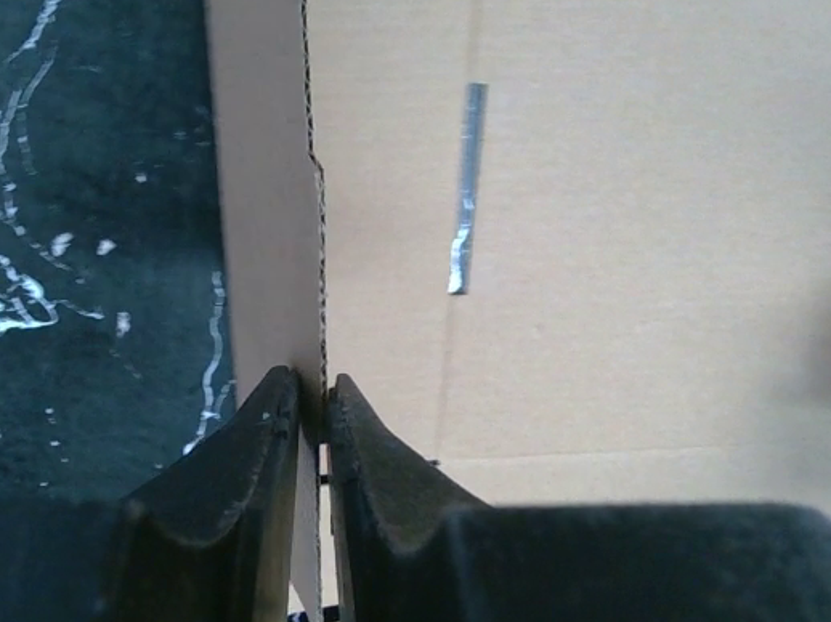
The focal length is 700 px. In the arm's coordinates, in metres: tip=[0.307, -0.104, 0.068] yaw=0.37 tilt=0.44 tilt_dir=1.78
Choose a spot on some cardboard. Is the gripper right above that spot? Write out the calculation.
Cardboard: pixel (741, 268)
Spot straight below the gripper: (310, 385)
Error right in the picture: about 0.130 m
Error up in the picture: about 0.002 m
Picture right, in the arm's axes = (cos(yaw), sin(yaw)) = (cos(0.37), sin(0.37)) = (0.932, 0.362)
Picture up, in the arm's axes = (-sin(yaw), cos(yaw)) = (-0.362, 0.932)
Move = error right * picture right + error up * picture up = 0.130 * (0.932, 0.362) + 0.002 * (-0.362, 0.932) = (0.120, 0.049) m
Target = tip + move = (0.307, -0.104) + (0.120, 0.049) = (0.427, -0.055) m
Length of the move = sqrt(0.120^2 + 0.049^2) = 0.130 m
Lined up (within 0.02 m)? 0.130 >= 0.02, so no
